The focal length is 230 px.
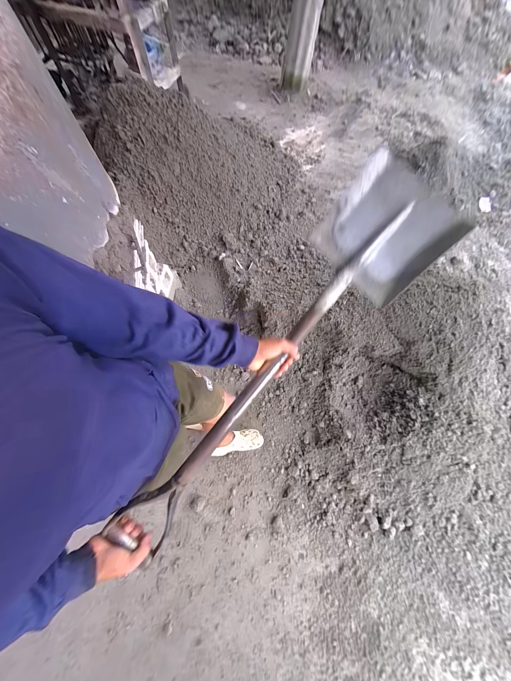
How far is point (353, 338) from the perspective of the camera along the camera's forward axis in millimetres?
1019

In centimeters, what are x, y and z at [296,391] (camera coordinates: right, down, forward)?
(20.8, 26.0, 115.9)

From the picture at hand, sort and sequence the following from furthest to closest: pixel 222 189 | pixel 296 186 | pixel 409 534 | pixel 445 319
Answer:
1. pixel 296 186
2. pixel 222 189
3. pixel 409 534
4. pixel 445 319

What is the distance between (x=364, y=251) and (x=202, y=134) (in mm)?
1383

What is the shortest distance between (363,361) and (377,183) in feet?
2.614

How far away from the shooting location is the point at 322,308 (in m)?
0.470

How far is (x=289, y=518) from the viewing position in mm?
1019

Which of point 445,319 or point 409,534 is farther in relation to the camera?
point 409,534

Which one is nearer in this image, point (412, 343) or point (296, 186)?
point (412, 343)

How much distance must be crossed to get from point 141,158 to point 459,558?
2.457m

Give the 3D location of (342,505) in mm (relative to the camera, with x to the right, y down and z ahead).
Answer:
(395, 744, 1027)

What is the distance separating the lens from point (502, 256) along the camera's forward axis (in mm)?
1614

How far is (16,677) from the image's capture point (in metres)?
0.838

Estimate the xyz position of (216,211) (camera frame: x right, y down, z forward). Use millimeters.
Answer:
(-247, -809, 1426)

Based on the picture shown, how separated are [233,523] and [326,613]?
488mm

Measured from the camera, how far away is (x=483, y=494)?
1.053 meters

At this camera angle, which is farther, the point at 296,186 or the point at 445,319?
the point at 296,186

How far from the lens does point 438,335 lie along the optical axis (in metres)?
0.893

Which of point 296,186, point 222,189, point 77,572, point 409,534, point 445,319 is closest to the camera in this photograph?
point 77,572

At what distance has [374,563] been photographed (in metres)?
0.973

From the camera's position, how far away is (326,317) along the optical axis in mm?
1055

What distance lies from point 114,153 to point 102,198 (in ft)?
2.149

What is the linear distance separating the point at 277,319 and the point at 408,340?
22.63 inches
